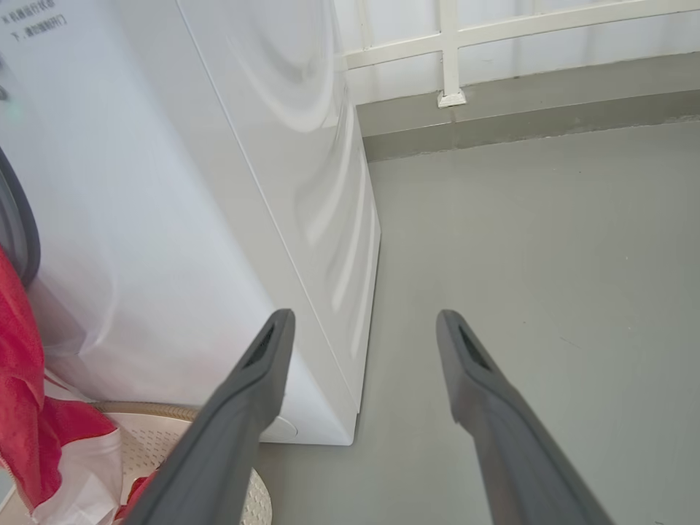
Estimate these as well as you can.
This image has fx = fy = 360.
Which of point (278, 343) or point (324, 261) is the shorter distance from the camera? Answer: Point (278, 343)
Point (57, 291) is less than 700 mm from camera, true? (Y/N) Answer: Y
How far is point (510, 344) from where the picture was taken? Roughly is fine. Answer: Approx. 522 mm
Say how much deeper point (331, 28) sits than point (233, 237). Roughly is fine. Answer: Approx. 294 mm
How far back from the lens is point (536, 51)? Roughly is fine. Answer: Approx. 1094 mm
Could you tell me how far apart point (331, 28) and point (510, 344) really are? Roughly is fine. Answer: Approx. 513 mm
